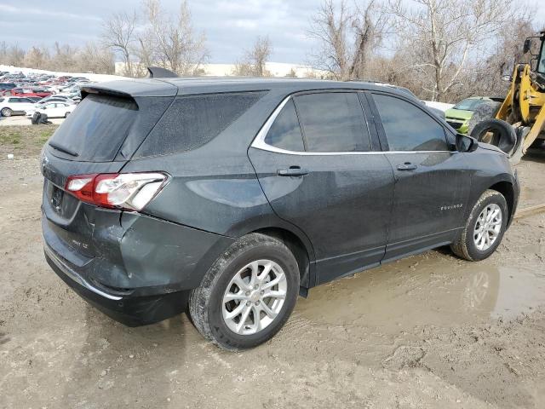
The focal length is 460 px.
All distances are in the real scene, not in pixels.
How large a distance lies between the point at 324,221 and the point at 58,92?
46.5 metres

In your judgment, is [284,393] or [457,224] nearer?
[284,393]

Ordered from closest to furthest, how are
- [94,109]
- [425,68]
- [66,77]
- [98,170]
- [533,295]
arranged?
[98,170], [94,109], [533,295], [425,68], [66,77]

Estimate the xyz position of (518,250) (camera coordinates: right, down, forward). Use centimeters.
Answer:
(272, 50, 509)

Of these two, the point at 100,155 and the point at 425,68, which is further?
the point at 425,68

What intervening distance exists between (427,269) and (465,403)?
6.57 ft

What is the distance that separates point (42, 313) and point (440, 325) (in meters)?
3.04

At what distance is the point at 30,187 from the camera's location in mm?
7285

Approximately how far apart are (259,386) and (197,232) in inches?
39.5

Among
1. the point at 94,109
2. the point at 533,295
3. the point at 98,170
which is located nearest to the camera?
the point at 98,170

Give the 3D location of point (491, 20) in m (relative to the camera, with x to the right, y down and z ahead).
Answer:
(11.19, -9.37, 23.47)

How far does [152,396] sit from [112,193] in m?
1.19

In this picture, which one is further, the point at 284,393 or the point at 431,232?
the point at 431,232

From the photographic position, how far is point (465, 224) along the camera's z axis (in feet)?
14.5

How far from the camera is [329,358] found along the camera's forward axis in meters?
3.04

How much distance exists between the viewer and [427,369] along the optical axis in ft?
9.68

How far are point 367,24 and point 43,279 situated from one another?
27.0 meters

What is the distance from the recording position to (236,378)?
2.83 m

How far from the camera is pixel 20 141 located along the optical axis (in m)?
11.6

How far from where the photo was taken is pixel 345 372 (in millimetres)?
2902

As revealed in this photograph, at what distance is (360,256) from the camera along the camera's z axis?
3.57 m

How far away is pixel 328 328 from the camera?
135 inches

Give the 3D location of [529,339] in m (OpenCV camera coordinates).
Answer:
(1.86, 0.98, 3.33)
